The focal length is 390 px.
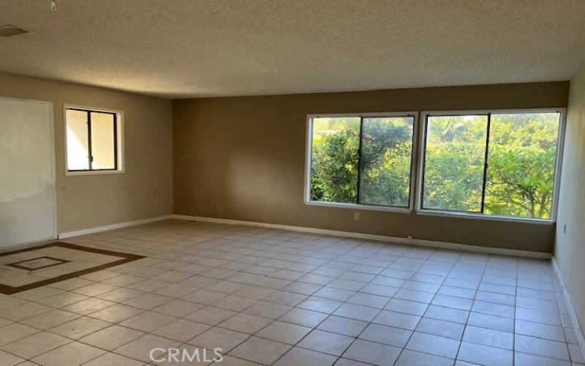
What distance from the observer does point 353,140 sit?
6.53 metres

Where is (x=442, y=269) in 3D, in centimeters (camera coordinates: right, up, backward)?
(183, -104, -475)

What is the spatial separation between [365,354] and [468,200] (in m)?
3.82

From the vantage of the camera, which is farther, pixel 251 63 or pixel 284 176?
pixel 284 176

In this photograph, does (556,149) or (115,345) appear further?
(556,149)

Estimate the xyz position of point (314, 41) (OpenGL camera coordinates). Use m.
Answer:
(0.20, 1.27, -3.52)

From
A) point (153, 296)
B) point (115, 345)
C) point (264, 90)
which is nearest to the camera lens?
point (115, 345)

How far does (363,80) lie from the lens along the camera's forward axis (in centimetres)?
543

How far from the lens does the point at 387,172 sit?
6262 mm

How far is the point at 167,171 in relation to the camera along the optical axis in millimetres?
7875

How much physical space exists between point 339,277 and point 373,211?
2.17 metres

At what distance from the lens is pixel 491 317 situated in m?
3.36

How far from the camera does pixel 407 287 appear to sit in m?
4.07

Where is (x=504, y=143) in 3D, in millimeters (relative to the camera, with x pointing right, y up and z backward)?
(2997, 562, -5516)

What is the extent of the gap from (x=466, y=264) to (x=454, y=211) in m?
1.06

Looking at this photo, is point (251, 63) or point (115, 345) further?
point (251, 63)

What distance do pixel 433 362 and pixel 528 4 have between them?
2.42 m

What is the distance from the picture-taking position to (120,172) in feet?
22.4

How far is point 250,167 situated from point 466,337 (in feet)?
16.4

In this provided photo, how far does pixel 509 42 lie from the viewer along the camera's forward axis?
3.40m

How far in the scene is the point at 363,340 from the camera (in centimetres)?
287

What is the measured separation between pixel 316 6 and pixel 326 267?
3.03 meters

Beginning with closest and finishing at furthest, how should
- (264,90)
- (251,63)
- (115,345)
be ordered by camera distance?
(115,345) < (251,63) < (264,90)
